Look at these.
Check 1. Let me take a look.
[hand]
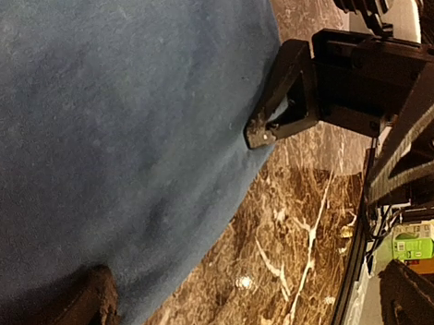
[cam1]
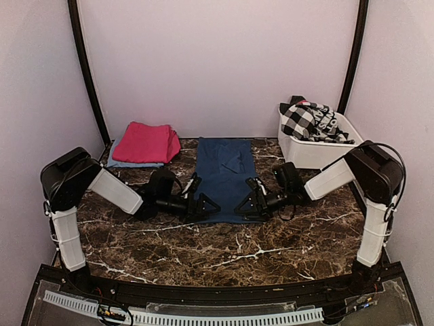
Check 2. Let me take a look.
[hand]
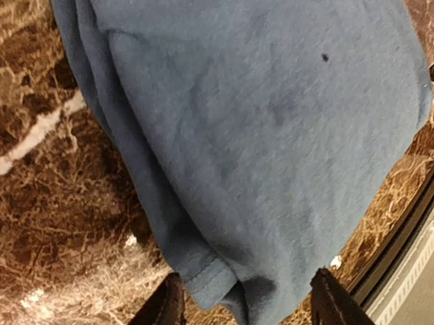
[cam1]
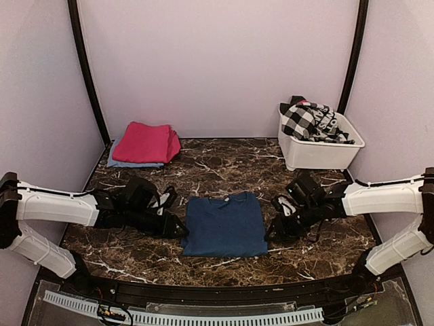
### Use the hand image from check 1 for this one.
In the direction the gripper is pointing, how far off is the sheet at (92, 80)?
Approximately 0.031 m

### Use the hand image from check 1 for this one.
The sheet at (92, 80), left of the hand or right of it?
Left

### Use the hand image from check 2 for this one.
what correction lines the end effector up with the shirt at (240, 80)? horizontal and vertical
0.003 m left, then 0.048 m up

